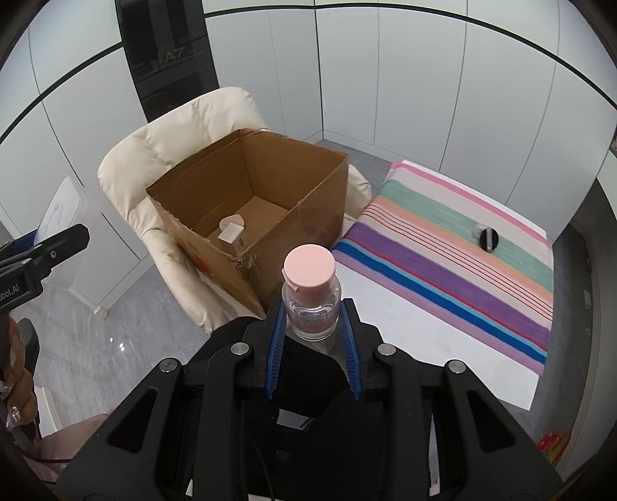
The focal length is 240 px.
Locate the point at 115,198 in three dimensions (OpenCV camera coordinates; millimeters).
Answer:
(-467, -109, 423)

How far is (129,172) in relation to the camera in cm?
44.3

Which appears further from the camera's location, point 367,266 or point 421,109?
point 421,109

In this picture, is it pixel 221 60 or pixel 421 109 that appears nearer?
pixel 221 60

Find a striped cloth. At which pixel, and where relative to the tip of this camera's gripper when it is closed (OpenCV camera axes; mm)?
(455,247), offset (327, -28, 334)

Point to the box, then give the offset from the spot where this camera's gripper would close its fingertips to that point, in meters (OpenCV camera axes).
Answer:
(247, 200), offset (-0.178, -0.157, 0.523)

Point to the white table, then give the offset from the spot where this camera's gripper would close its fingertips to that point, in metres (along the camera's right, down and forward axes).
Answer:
[405, 328], offset (0.165, 0.111, 0.243)

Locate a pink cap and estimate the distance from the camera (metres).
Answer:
[311,289], 0.087 metres

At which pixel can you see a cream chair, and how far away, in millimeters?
[154, 154], 503 millimeters

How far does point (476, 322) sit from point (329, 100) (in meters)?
1.559

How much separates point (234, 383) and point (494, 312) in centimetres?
50.3

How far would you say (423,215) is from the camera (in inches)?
20.77

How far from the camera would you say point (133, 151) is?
1.476ft

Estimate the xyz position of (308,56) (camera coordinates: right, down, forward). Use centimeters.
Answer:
(-0.6, -116.0, 114.3)

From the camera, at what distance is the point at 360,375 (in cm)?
6.5

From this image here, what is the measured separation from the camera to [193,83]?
77.2cm

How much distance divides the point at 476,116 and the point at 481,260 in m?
0.922

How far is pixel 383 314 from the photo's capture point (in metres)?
0.392

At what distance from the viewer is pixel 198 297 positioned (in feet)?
1.167

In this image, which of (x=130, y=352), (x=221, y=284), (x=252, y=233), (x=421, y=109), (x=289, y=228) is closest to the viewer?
(x=289, y=228)

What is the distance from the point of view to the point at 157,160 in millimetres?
510

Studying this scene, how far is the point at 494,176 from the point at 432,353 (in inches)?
46.53
